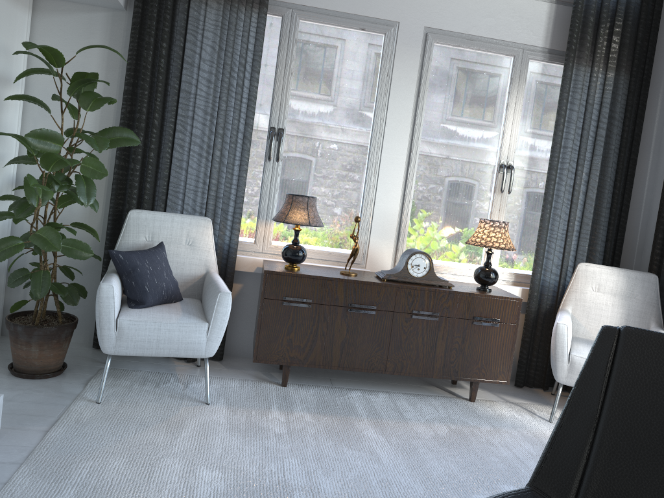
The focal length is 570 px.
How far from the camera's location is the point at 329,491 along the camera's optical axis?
2010mm

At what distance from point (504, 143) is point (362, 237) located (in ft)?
3.43

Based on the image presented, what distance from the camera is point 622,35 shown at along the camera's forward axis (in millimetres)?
3460

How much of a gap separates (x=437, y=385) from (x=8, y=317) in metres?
2.31

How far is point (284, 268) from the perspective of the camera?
304 cm

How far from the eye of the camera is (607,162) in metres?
3.48

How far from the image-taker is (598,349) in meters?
1.43

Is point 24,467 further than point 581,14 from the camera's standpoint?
No

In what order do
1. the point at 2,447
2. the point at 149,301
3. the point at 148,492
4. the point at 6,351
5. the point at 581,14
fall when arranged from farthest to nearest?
the point at 581,14, the point at 6,351, the point at 149,301, the point at 2,447, the point at 148,492

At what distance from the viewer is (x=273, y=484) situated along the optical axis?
2.01 metres

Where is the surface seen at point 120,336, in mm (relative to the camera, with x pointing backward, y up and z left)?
(-2508, -484, 921)

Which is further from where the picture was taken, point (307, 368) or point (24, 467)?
point (307, 368)

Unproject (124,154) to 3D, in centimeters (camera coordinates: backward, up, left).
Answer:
(-314, 39, 113)

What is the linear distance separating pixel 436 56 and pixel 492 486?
7.79ft

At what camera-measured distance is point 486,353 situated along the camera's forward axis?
310 cm

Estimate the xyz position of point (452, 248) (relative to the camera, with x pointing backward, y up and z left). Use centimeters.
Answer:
(-357, -14, -75)

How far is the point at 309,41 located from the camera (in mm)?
3353

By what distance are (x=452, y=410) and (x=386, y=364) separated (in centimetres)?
41

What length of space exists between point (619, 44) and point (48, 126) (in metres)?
3.36

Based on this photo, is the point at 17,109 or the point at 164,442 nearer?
the point at 164,442

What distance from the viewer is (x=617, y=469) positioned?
4.30ft

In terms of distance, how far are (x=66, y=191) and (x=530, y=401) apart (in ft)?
8.91

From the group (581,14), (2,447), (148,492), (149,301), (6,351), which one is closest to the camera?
(148,492)
